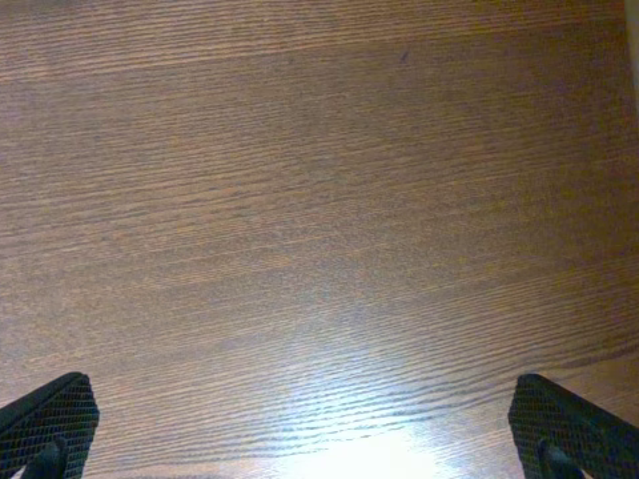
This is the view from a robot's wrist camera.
| more distant of the spot at (x=112, y=285) / the spot at (x=557, y=228) | The spot at (x=557, y=228). |
| 3D dist the spot at (x=557, y=228) to the spot at (x=131, y=266) | 31.2 cm. |
| camera range to the spot at (x=293, y=37) | 28.8 cm. |
| the spot at (x=131, y=266) camera depth | 26.8 cm. |
| the spot at (x=381, y=69) z distance from camera | 30.3 cm. |
| viewer distance to the spot at (x=173, y=206) | 27.3 cm. |
